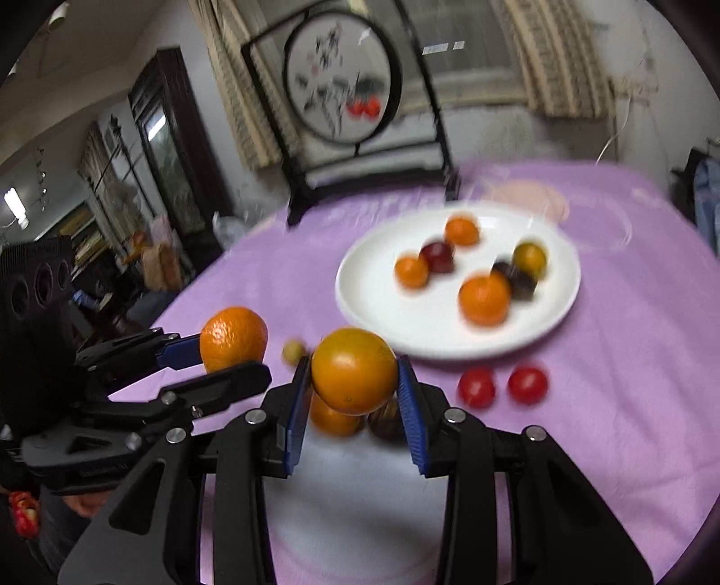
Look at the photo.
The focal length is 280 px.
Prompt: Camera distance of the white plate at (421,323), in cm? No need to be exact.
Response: I'd estimate 25 centimetres.

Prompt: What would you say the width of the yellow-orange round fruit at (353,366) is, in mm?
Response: 38 millimetres, roughly.

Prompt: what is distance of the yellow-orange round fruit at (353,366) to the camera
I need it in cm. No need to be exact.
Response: The yellow-orange round fruit at (353,366) sits about 11 centimetres away.

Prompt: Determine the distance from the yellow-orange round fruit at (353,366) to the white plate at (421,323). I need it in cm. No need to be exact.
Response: About 16 centimetres, straight-line.

